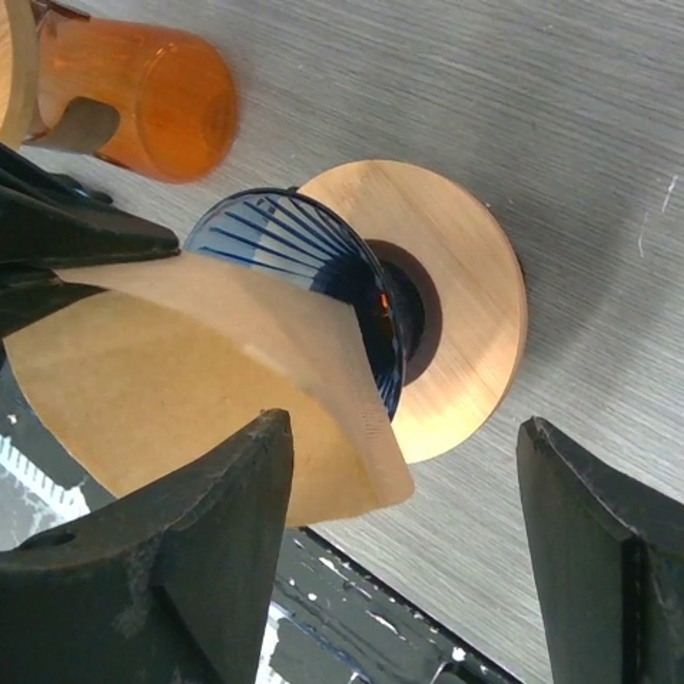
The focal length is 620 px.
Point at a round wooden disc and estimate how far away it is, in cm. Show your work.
Location: (399, 203)
Endpoints: (384, 160), (485, 421)
Apparent size = √((485 - 384)² + (421 - 160)²) = 280 px
Physical size ≈ 10.4 cm
Depth = focal length · physical size / apparent size = 620 · 10.4 / 280 = 23.0 cm
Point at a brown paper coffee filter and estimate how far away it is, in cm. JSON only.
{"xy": [223, 318], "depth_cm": 15.4}
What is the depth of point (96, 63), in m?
0.295
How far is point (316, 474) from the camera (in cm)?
16.5
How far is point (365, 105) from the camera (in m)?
0.335
